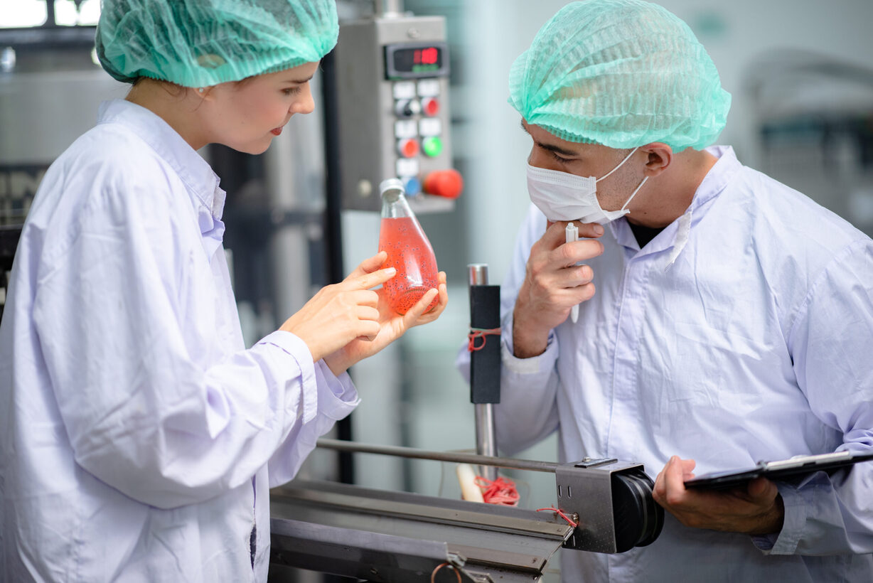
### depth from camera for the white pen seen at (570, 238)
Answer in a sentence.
Relative to the camera, the white pen seen at (570, 238) sits at a depth of 150.1cm.

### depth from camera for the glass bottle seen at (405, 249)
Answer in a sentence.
Relative to the camera, the glass bottle seen at (405, 249) sits at a depth of 147.1cm.

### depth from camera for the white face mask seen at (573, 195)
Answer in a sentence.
Relative to the camera, the white face mask seen at (573, 195) sits at a depth of 146.8cm.

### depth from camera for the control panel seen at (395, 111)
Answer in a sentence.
Relative to the camera, the control panel seen at (395, 111) sits at a depth of 185.5cm.

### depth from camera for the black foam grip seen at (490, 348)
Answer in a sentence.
Relative to the camera, the black foam grip seen at (490, 348) sits at a depth of 155.9cm.

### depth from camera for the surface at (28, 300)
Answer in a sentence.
Relative to the camera, the surface at (28, 300) sits at a depth of 119.6cm.

